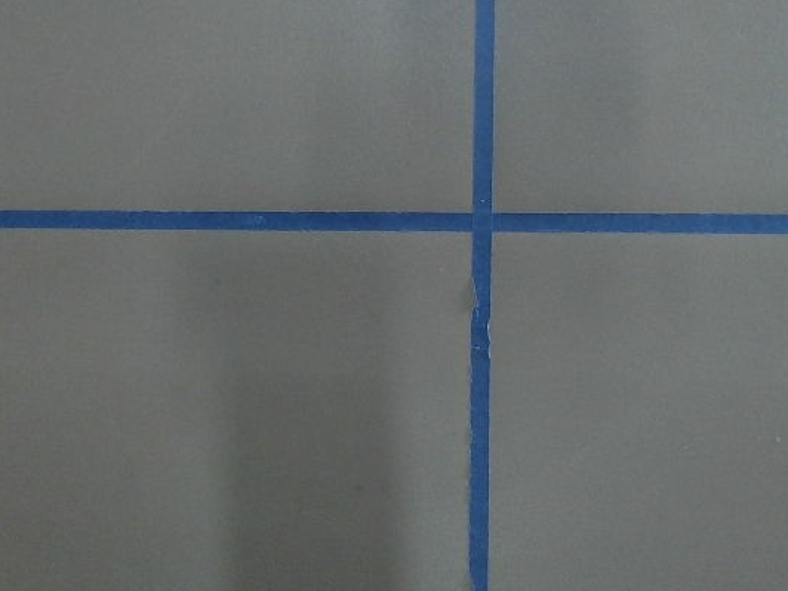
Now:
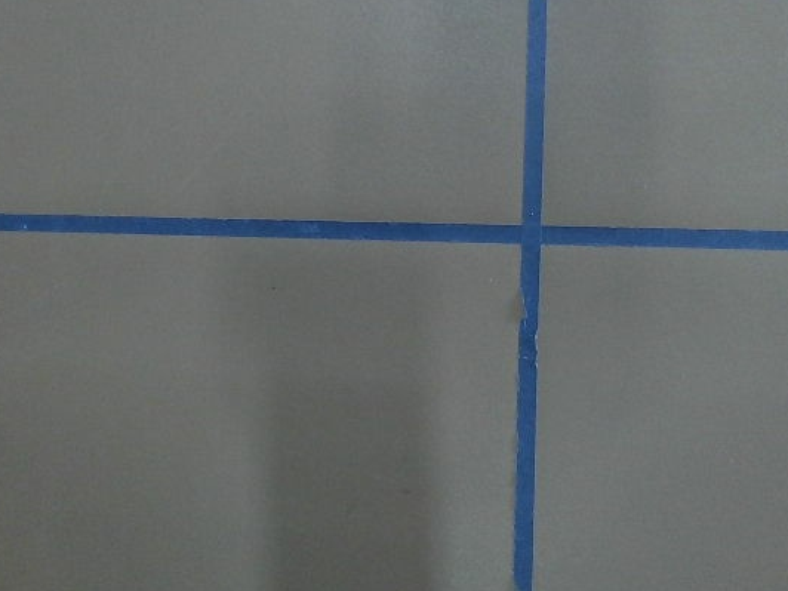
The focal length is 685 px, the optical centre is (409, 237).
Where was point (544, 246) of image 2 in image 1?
[495, 234]
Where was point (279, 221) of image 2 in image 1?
[223, 212]
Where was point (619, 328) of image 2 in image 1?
[572, 315]
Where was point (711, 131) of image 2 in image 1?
[662, 113]
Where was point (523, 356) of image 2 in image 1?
[476, 346]
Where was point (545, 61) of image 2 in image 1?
[494, 44]
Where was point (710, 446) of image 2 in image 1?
[664, 433]
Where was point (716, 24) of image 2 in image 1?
[666, 4]
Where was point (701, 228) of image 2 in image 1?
[653, 213]
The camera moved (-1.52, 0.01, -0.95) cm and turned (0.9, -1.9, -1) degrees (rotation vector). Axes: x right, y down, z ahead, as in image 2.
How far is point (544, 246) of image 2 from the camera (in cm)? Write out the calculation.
Same point in image 1: (495, 234)
Lens distortion: small
Without the rotation = (495, 234) rotated by (-0.9, 1.9, 1) degrees = (518, 246)
Shift in x = 518 − 544 = -26 px
Pixels from centre = 518 − 409 = 109 px
Depth = (focal length × move right − pixels from centre × move ahead) ÷ shift = (685 × (-1.52) − 109 × (-0.95)) ÷ (-26) = (-1041.2 − (-103.55)) ÷ (-26) = -937.65 ÷ (-26) = 36.1 cm
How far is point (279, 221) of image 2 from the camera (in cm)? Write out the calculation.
Same point in image 1: (223, 212)
Lens distortion: small
Without the rotation = (223, 212) rotated by (-0.9, 1.9, 1) degrees = (248, 220)
Shift in x = 248 − 279 = -31 px
Pixels from centre = 248 − 409 = -161 px
Depth = (focal length × move right − pixels from centre × move ahead) ÷ shift = (685 × (-1.52) − (-161) × (-0.95)) ÷ (-31) = (-1041.2 − 152.95) ÷ (-31) = -1194.15 ÷ (-31) = 38.5 cm
